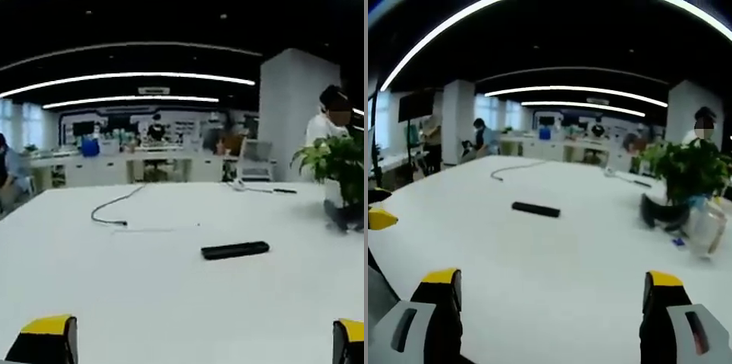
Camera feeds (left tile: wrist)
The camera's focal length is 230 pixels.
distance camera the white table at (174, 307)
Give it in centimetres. The camera is 30.7 cm from the white table at (174, 307).
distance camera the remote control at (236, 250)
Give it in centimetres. The camera is 45.1 cm from the remote control at (236, 250).
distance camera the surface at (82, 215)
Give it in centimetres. The camera is 69.7 cm from the surface at (82, 215).
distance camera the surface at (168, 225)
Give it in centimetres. The camera is 62.3 cm from the surface at (168, 225).
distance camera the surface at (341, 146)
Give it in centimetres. The camera is 63.3 cm from the surface at (341, 146).
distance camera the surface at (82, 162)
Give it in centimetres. The camera is 231.4 cm from the surface at (82, 162).
